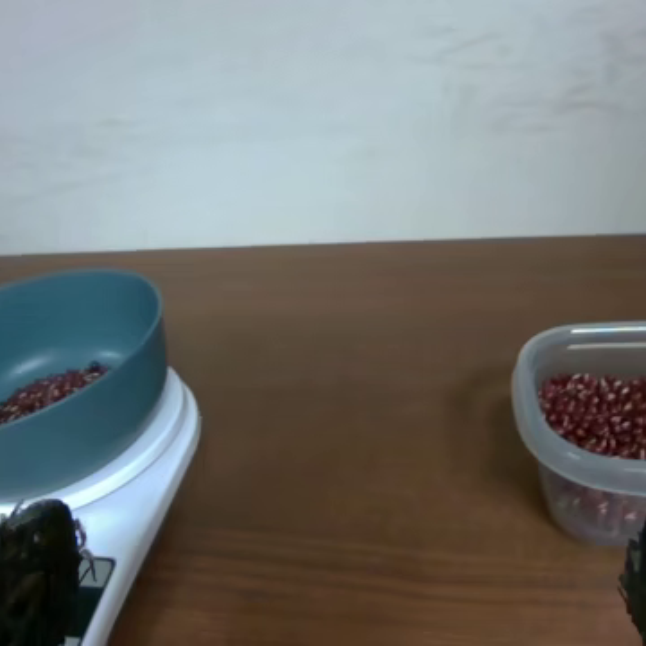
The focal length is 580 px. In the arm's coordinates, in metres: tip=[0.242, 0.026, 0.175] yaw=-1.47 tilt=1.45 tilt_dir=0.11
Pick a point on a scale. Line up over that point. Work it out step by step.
Scale: at (121, 499)
Where the gripper would land: below the image
Error right in the image ≈ -0.152 m
Error up in the image ≈ 0.160 m
Image right, in the arm's axes = (cos(yaw), sin(yaw)) = (cos(-1.47), sin(-1.47)) = (0.101, -0.995)
Image up, in the arm's axes = (-sin(yaw), cos(yaw)) = (0.995, 0.101)
Move = error right * image right + error up * image up = -0.152 * (0.101, -0.995) + 0.160 * (0.995, 0.101) = (0.144, 0.167) m
New position = tip + move = (0.242, 0.026) + (0.144, 0.167) = (0.386, 0.193) m
Distance to move = sqrt(0.144^2 + 0.167^2) = 0.221 m
Already lined up (within 0.02 m)? 0.221 >= 0.02, so no
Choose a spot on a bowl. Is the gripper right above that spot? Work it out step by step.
Bowl: at (56, 322)
Where the gripper would land: below the image
Error right in the image ≈ -0.225 m
Error up in the image ≈ 0.278 m
Image right, in the arm's axes = (cos(yaw), sin(yaw)) = (cos(-1.47), sin(-1.47)) = (0.101, -0.995)
Image up, in the arm's axes = (-sin(yaw), cos(yaw)) = (0.995, 0.101)
Move = error right * image right + error up * image up = -0.225 * (0.101, -0.995) + 0.278 * (0.995, 0.101) = (0.254, 0.252) m
New position = tip + move = (0.242, 0.026) + (0.254, 0.252) = (0.496, 0.278) m
Distance to move = sqrt(0.254^2 + 0.252^2) = 0.358 m
Lined up (within 0.02 m)? 0.358 >= 0.02, so no
